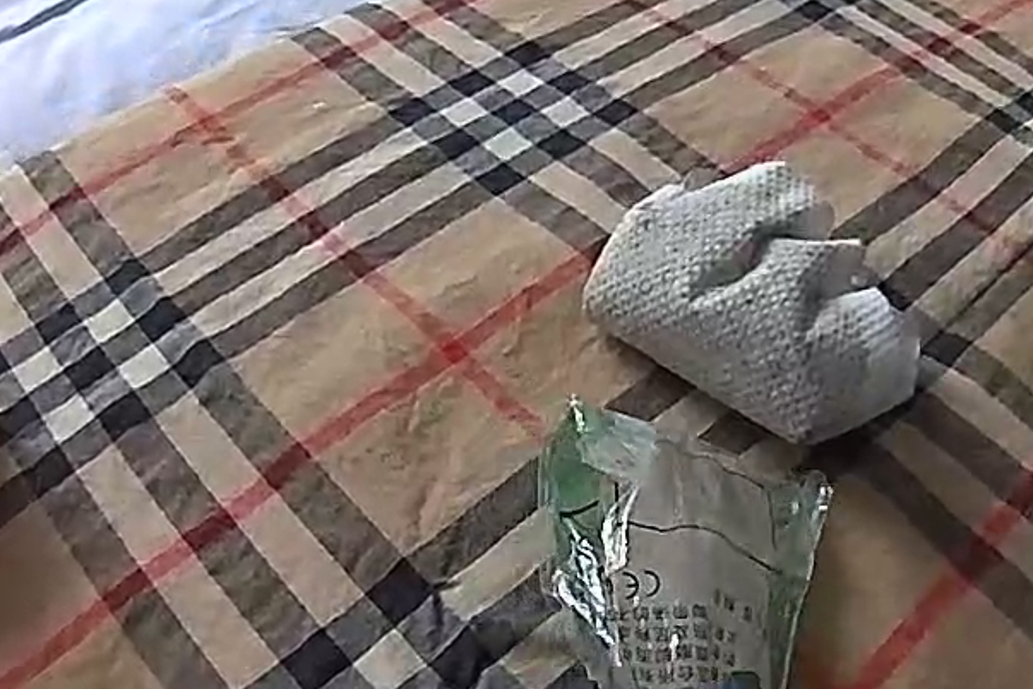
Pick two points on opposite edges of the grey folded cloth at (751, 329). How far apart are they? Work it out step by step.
True size ≈ 3.6 cm
Edges: (709, 397), (824, 213)
Size in pixels = √((824 - 709)² + (397 - 213)²) = 217 px
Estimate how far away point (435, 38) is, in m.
0.227
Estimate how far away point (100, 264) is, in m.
0.178
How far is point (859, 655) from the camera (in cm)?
15.1
